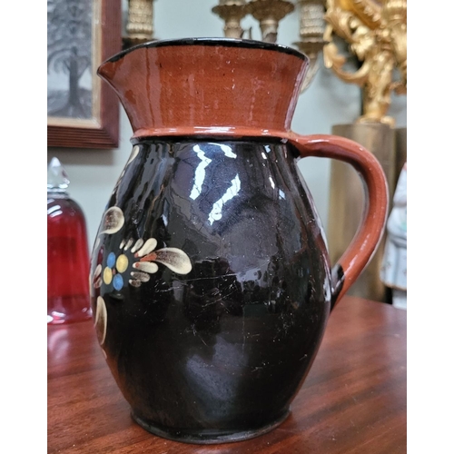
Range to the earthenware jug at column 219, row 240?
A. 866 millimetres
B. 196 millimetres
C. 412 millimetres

C. 412 millimetres

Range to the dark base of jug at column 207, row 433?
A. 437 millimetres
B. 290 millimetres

A. 437 millimetres

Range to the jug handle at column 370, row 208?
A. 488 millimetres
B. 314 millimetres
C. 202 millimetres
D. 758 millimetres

A. 488 millimetres

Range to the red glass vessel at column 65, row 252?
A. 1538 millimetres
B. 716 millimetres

B. 716 millimetres

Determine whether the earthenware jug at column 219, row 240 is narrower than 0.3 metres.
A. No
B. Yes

B. Yes

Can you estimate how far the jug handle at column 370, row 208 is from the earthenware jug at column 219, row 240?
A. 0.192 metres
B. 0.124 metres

B. 0.124 metres

